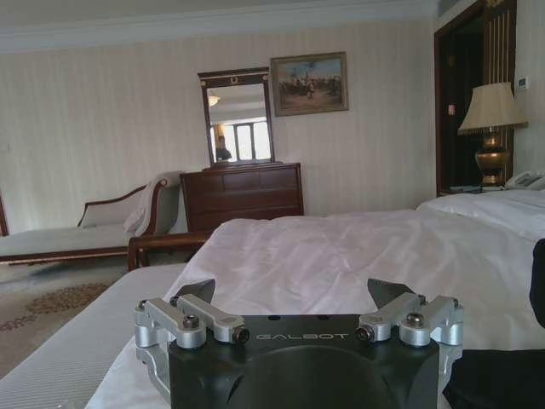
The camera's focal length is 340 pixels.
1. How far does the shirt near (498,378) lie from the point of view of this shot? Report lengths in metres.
0.42
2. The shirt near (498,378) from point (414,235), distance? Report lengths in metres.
0.81
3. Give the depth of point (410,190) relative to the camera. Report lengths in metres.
3.79
